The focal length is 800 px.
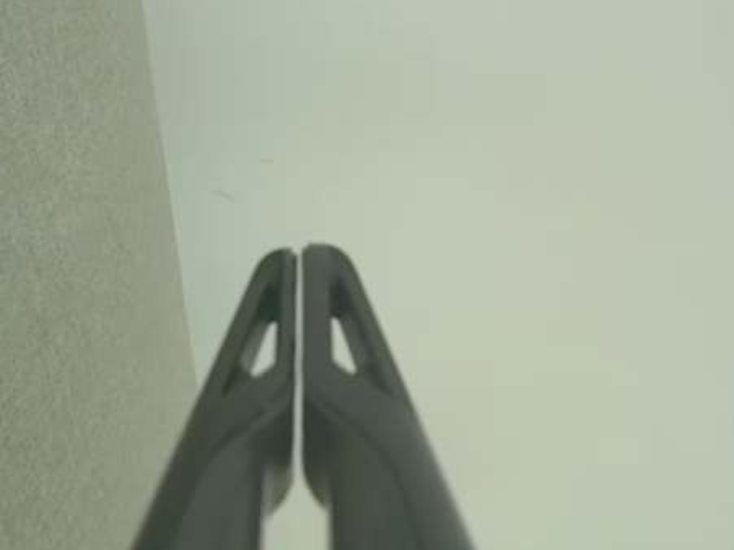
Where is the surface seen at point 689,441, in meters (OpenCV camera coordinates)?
(0.235, 0.122, 0.625)

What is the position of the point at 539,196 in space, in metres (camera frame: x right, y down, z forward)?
(0.114, -0.053, 0.542)

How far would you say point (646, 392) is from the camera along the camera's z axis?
2.009 feet

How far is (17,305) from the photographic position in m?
0.259

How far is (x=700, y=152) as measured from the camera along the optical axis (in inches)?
20.51

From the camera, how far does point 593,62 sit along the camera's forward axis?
496 mm

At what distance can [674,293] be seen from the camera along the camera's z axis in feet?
1.862

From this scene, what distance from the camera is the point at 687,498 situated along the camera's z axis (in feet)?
2.142

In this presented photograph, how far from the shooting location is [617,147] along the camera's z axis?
522 millimetres

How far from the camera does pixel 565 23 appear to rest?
1.591ft

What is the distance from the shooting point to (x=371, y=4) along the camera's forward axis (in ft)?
1.579
